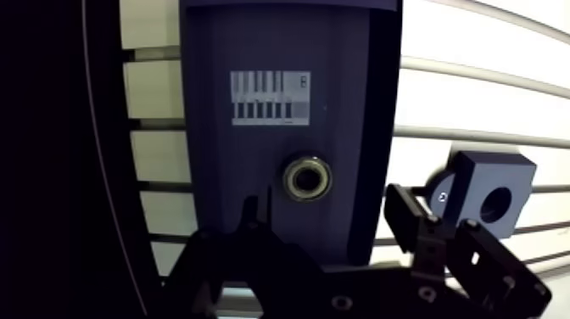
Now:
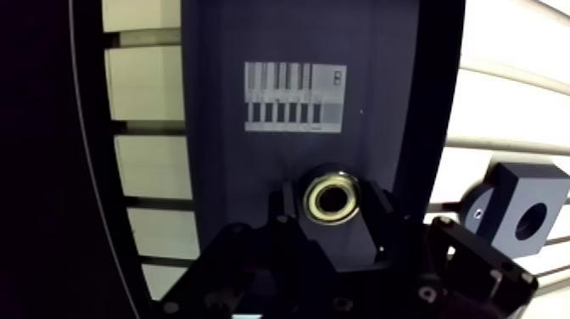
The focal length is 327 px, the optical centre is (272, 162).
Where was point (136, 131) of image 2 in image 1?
[148, 127]
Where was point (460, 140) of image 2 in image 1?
[422, 131]
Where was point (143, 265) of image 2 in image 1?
[152, 243]
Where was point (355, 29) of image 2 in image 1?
[316, 42]
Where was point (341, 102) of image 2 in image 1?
[307, 100]
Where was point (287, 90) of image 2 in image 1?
[264, 92]
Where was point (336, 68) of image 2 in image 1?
[302, 74]
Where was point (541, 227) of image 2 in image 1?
[508, 212]
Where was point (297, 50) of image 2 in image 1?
[272, 59]
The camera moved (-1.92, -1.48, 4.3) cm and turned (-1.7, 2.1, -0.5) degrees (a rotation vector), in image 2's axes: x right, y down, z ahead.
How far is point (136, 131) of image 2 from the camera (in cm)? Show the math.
Same point in image 1: (148, 127)
Lens distortion: too large to triangulate
Depth: about 17.5 cm
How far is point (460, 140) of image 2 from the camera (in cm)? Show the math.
Same point in image 1: (422, 131)
Lens distortion: too large to triangulate
Depth: about 18.6 cm
